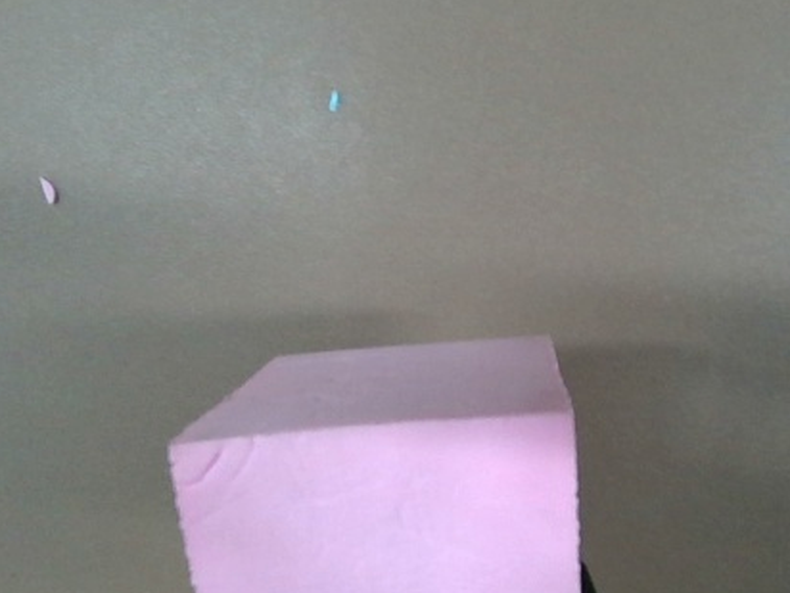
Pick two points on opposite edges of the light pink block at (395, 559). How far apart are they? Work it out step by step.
Actual size ~ 6.3 cm
Edges: (192, 574), (579, 547)
Size in the image = sqrt((579 - 192)**2 + (574 - 547)**2) = 388 px
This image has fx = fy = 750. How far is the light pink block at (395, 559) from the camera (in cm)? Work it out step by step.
Depth = focal length * actual size / size in the image = 750 * 6.3 / 388 = 12.2 cm
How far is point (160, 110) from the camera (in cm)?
23.6
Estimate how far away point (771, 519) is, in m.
0.244
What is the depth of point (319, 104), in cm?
23.3
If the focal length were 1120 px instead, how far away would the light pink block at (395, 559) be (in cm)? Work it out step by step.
Depth = focal length * actual size / size in the image = 1120 * 6.3 / 388 = 18.2 cm
